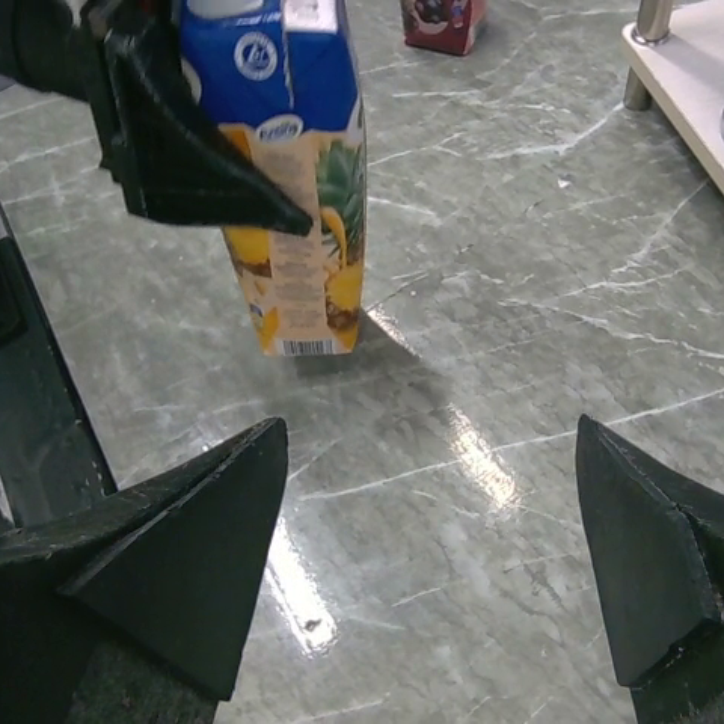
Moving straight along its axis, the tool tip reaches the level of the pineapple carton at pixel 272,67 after 16.3 centimetres.
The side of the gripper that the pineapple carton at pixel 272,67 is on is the left.
